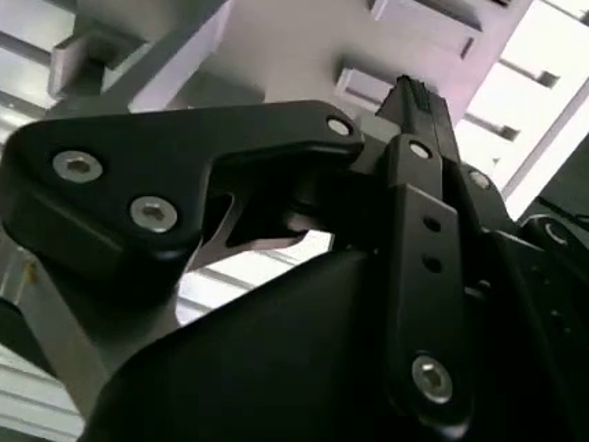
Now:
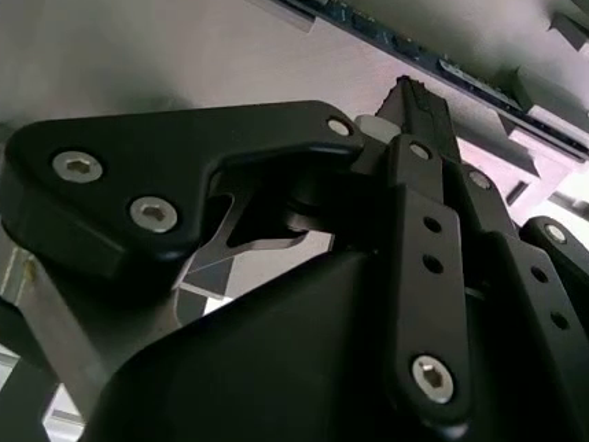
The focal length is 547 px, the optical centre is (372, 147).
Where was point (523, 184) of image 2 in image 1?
[471, 40]
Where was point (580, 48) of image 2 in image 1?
out of view
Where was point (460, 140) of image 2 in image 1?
[417, 4]
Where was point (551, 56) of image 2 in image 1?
out of view
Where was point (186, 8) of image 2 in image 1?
out of view
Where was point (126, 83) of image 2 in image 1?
out of view
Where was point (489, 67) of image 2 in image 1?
out of view
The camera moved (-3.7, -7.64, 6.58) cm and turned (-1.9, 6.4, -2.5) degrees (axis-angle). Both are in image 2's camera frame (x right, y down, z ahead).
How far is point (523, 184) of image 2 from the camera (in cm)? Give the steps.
Match in image 1: (471, 40)
Lens distortion: small
Corrected for the turn = (471, 40) rotated by (1.9, -6.4, 2.5) degrees = (414, 26)
Parallax in y = 26 - 184 = -158 px
Pixels from centre = 26 - 147 = -121 px
Depth = (focal length × move down - pixels from centre × move ahead) / parallax = (547 × (-7.64) - (-121) × 6.58) / (-158) = (-4179.08 - (-796.18)) / (-158) = -3382.9 / (-158) = 21.4 cm
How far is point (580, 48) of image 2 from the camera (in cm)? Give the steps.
Match in image 1: out of view, so can't triangulate
Estimated depth ≈ 16.9 cm
